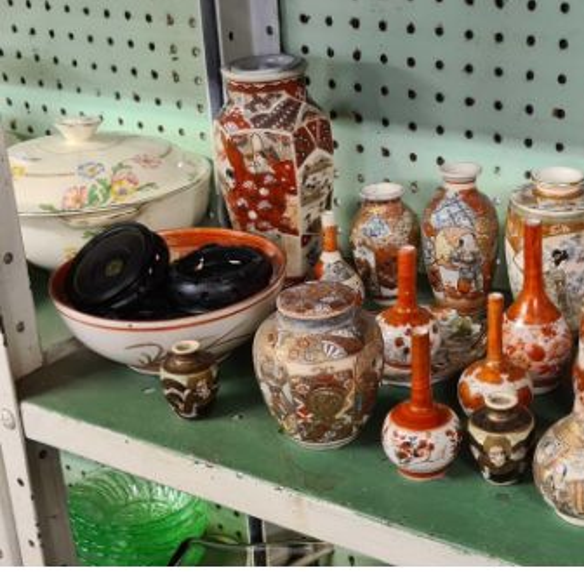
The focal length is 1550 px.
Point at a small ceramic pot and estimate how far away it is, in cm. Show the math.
Pixel: (562, 235)
Opposite edges: (551, 167), (574, 331)
Size in the image = sqrt((574 - 551)^2 + (331 - 167)^2) = 166 px
Actual size ≈ 14.2 cm
Depth = focal length * actual size / size in the image = 1550 * 14.2 / 166 = 132.6 cm
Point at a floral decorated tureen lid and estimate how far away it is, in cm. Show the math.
Pixel: (98, 169)
Opposite edges: (13, 172), (207, 165)
Size in the image = sqrt((207 - 13)^2 + (172 - 165)^2) = 194 px
Actual size ≈ 18.7 cm
Depth = focal length * actual size / size in the image = 1550 * 18.7 / 194 = 149.4 cm
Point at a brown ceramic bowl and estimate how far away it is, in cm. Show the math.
Pixel: (167, 332)
Opposite edges: (77, 338), (284, 277)
Size in the image = sqrt((284 - 77)^2 + (338 - 277)^2) = 216 px
Actual size ≈ 18.6 cm
Depth = focal length * actual size / size in the image = 1550 * 18.6 / 216 = 133.5 cm
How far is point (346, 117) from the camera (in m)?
1.55
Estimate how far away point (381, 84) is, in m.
1.51
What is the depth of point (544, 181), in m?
1.33
